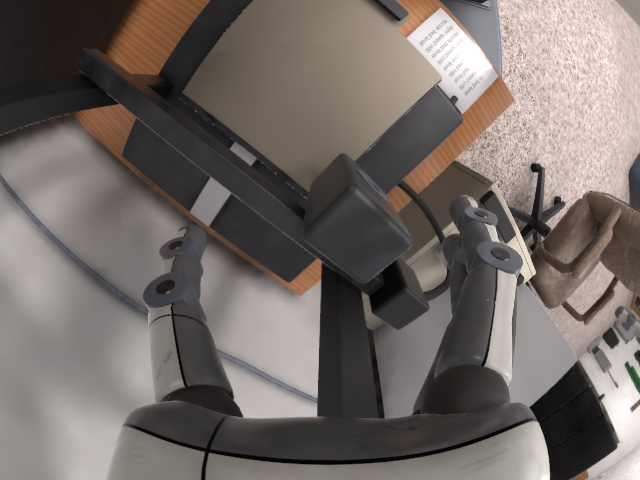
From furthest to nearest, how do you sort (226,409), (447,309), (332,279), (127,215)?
(447,309)
(127,215)
(332,279)
(226,409)

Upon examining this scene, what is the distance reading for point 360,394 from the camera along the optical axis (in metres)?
0.142

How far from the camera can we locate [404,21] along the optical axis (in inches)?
7.70

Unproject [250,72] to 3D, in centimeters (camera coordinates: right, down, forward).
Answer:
(-7.9, -19.0, 23.3)

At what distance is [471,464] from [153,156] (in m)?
0.436

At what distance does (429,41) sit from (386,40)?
0.135 m

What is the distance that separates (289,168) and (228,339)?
267 millimetres

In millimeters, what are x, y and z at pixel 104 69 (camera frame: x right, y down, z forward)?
(-192, -152, 126)

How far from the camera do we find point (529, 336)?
29.5 centimetres

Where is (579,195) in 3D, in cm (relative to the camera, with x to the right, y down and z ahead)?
(186.8, -32.0, 109.1)

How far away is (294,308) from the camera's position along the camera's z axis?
51.2 cm

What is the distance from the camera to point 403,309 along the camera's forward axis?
0.722 ft

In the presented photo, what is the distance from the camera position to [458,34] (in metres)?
0.257

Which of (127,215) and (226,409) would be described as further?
(127,215)

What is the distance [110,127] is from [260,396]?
556 mm

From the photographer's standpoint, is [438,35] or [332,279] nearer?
[332,279]

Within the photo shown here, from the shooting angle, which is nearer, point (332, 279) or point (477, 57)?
point (332, 279)

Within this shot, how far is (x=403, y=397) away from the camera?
0.422 metres

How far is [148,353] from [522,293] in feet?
1.971

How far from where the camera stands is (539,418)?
0.642ft

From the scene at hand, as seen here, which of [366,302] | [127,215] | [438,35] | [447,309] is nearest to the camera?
[438,35]

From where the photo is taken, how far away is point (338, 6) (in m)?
0.191

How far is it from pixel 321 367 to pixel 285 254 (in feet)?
0.824
